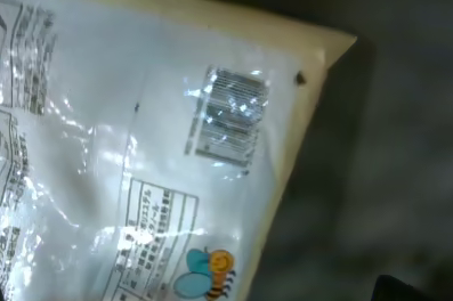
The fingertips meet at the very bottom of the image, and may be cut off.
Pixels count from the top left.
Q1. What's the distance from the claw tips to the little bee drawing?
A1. Approximately 7 millimeters.

